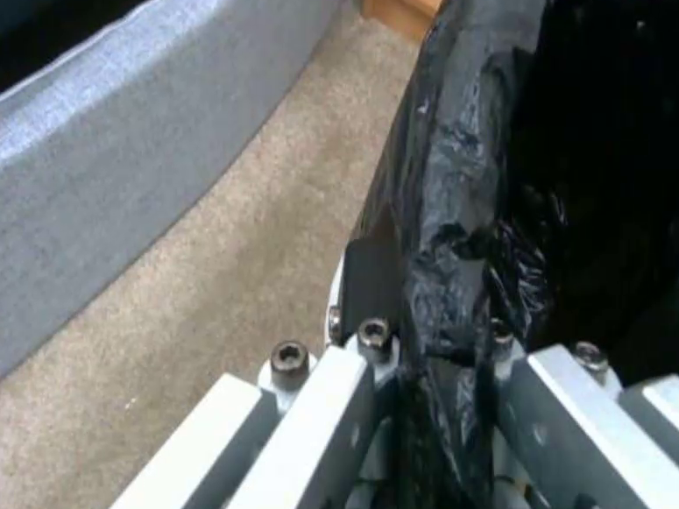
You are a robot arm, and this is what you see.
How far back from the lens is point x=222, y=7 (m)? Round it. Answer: roughly 0.44 m
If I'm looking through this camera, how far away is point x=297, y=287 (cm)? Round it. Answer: roughly 51 cm
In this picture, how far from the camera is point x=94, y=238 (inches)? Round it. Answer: roughly 17 in
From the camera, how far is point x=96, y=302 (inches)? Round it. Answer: roughly 19 in
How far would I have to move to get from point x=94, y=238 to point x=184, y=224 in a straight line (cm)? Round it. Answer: roughly 11 cm
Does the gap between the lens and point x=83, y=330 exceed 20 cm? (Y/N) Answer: Y
